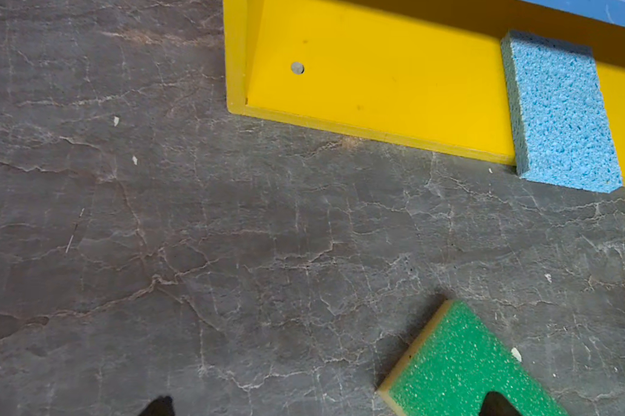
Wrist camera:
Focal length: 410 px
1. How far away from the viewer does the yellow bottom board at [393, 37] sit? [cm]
approximately 32cm
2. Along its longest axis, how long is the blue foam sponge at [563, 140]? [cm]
approximately 12cm
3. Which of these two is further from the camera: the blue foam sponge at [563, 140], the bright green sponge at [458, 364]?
the blue foam sponge
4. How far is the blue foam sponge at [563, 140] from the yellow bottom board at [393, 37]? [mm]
approximately 144mm
